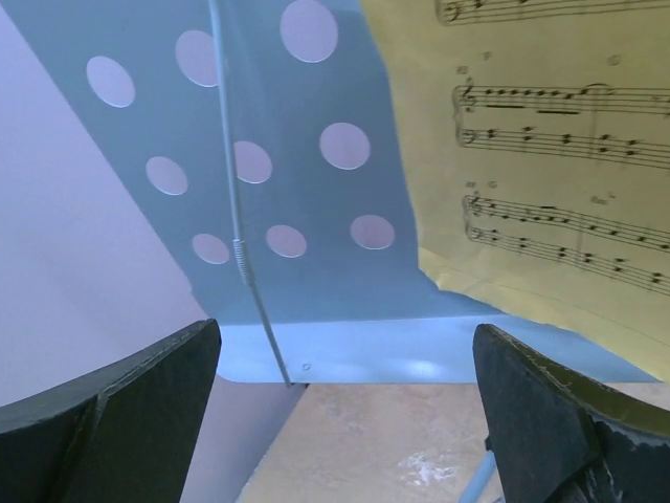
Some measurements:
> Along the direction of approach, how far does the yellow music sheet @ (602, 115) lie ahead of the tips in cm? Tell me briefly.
Around 3.3 cm forward.
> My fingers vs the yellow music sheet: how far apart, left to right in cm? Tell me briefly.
About 7.4 cm right.
